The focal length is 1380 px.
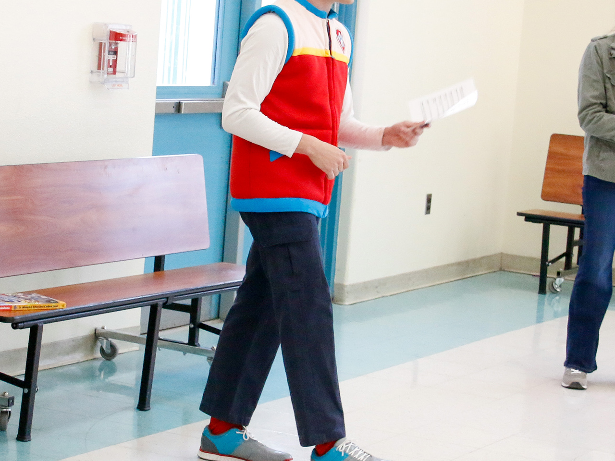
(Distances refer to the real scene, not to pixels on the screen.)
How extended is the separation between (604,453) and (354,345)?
1.73 m

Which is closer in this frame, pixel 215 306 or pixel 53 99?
pixel 53 99

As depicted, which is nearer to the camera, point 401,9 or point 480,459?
point 480,459

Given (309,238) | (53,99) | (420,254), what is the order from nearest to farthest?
(309,238) < (53,99) < (420,254)

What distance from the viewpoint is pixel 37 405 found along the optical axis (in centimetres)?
474

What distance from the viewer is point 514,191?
29.3 ft

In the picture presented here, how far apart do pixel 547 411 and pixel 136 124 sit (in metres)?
1.98

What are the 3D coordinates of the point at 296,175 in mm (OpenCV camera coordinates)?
(-32, -152, 3859)

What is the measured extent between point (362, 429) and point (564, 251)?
441 centimetres

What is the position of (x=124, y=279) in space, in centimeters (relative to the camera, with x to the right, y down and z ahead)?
(-69, 18, 515)

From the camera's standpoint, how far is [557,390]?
5530 mm

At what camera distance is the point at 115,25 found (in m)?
5.33

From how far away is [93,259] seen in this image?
4.97 m

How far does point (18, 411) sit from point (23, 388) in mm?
402

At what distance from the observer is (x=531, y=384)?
5.59 meters

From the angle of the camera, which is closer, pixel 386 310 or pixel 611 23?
pixel 386 310

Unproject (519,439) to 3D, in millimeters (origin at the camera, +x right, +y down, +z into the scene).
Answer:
(729, 720, 4758)

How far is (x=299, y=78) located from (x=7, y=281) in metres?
1.65

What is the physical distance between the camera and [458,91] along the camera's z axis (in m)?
4.06

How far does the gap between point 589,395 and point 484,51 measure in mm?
3365

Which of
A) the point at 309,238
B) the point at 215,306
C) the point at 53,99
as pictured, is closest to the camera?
the point at 309,238

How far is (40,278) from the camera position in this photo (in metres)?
5.14

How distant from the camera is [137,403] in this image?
483cm
